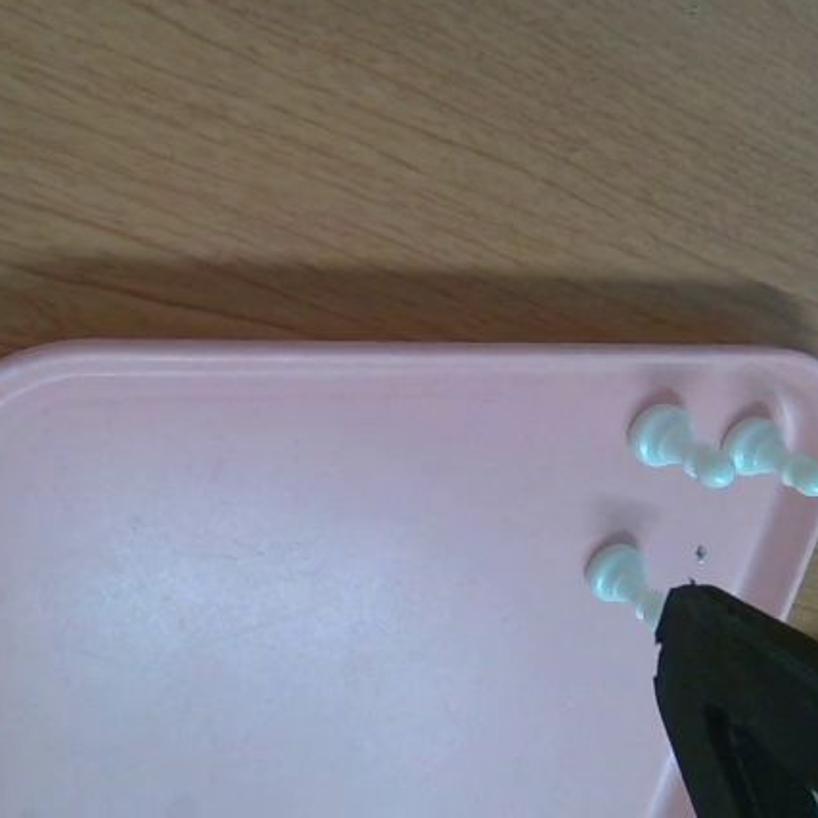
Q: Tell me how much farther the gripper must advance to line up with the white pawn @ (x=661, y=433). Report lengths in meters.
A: 0.08 m
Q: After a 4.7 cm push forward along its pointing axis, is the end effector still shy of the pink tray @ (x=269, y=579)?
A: yes
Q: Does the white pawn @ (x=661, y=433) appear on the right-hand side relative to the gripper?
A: yes
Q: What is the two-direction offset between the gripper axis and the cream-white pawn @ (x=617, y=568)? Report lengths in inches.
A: right: 3 in, down: 2 in
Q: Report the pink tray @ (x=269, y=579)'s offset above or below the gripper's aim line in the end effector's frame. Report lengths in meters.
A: down: 0.04 m
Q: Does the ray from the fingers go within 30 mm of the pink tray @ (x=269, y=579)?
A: no
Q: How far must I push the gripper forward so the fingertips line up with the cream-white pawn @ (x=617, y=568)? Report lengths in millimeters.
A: 81 mm
